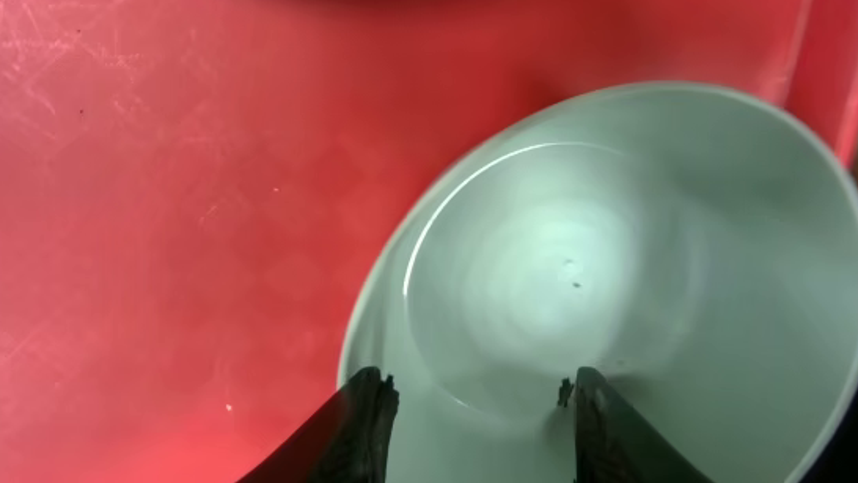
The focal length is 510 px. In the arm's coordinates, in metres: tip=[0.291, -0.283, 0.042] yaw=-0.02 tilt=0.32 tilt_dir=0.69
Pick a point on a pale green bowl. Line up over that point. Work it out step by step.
Pale green bowl: pixel (640, 244)
Where the gripper would land: (440, 301)
Error right in the picture ≈ 0.055 m
Error up in the picture ≈ 0.014 m
Picture right, in the arm's axes = (cos(yaw), sin(yaw)) = (cos(-0.02), sin(-0.02)) = (1.000, -0.020)
Picture up, in the arm's axes = (-sin(yaw), cos(yaw)) = (0.020, 1.000)
Move = error right · picture right + error up · picture up = 0.055 · (1.000, -0.020) + 0.014 · (0.020, 1.000) = (0.055, 0.013) m
Goal = tip + move = (0.291, -0.283) + (0.055, 0.013) = (0.346, -0.270) m
Distance to move = √(0.055² + 0.013²) = 0.057 m
Lined up to begin with (within 0.02 m)? 0.057 ≥ 0.02, so no
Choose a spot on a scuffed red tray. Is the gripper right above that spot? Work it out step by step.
Scuffed red tray: pixel (170, 165)
Where the gripper would land: (440, 301)
Error right in the picture ≈ -0.062 m
Error up in the picture ≈ 0.037 m
Picture right, in the arm's axes = (cos(yaw), sin(yaw)) = (cos(-0.02), sin(-0.02)) = (1.000, -0.020)
Picture up, in the arm's axes = (-sin(yaw), cos(yaw)) = (0.020, 1.000)
Move = error right · picture right + error up · picture up = -0.062 · (1.000, -0.020) + 0.037 · (0.020, 1.000) = (-0.061, 0.038) m
Goal = tip + move = (0.291, -0.283) + (-0.061, 0.038) = (0.230, -0.245) m
Distance to move = √((-0.061)² + 0.038²) = 0.072 m
Lined up (within 0.02 m)? 0.072 ≥ 0.02, so no
